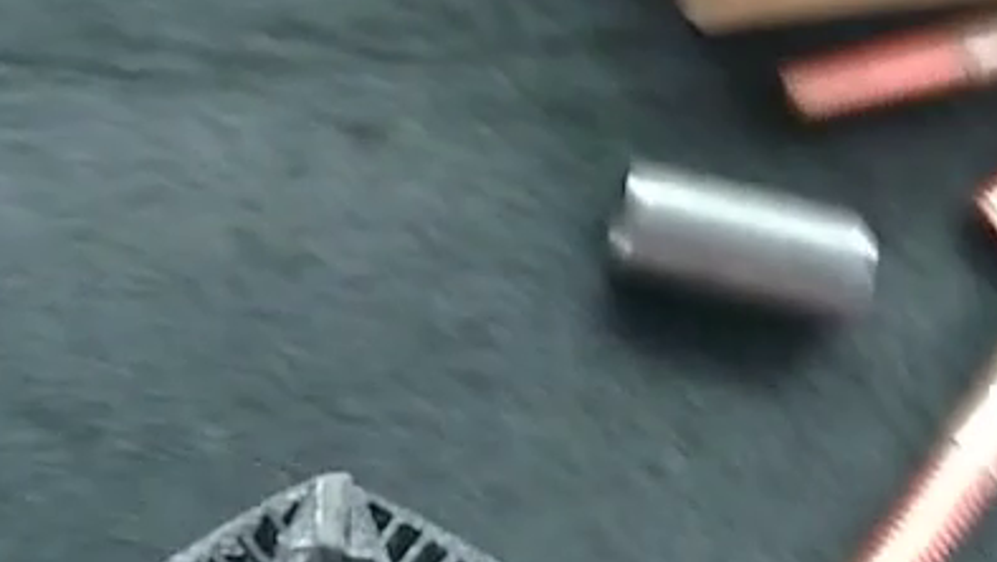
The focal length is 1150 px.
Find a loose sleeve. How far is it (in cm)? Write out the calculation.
Position in the image: (742, 239)
Edge pixels: (616, 214), (875, 272)
Apparent size = √((875 - 616)² + (272 - 214)²) = 265 px
True size ≈ 3.6 cm
Depth = focal length · true size / apparent size = 1150 · 3.6 / 265 = 15.6 cm
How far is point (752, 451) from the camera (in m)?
0.156
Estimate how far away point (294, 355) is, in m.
0.152
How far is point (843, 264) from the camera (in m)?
0.153
